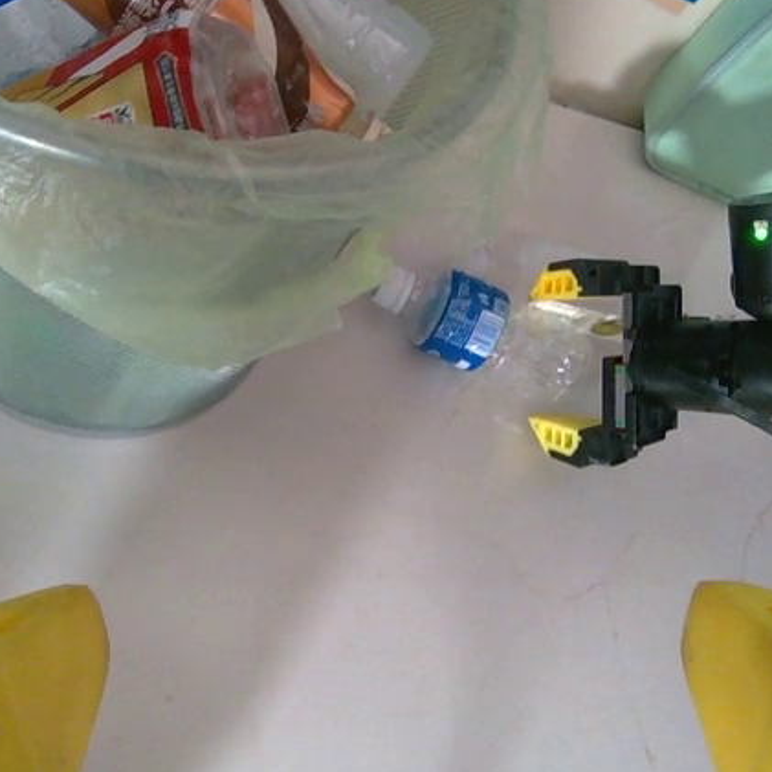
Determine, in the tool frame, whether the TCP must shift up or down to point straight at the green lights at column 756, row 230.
Down.
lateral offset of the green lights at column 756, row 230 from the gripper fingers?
Right by 19.1 centimeters.
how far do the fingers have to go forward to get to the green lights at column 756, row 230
29.6 centimeters.
